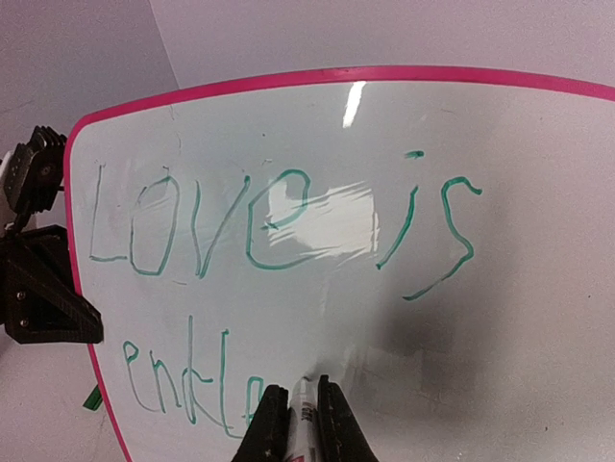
[INFO] farther object (the marker at pixel (306, 423) | the board at pixel (500, 366)): The board
[INFO] viewer distance to the surface at (178, 170): 13.6 cm
[INFO] nearer the camera, the surface at (389, 39) or the surface at (342, 140): The surface at (342, 140)
[INFO] the surface at (520, 263) range from camera: 10.2 cm
[INFO] the surface at (415, 17) or the surface at (569, 255) in front: The surface at (569, 255)
[INFO] direct distance the marker at pixel (306, 423)–the surface at (389, 39): 48.4 cm
[INFO] the surface at (460, 150) depth value: 10.3 cm
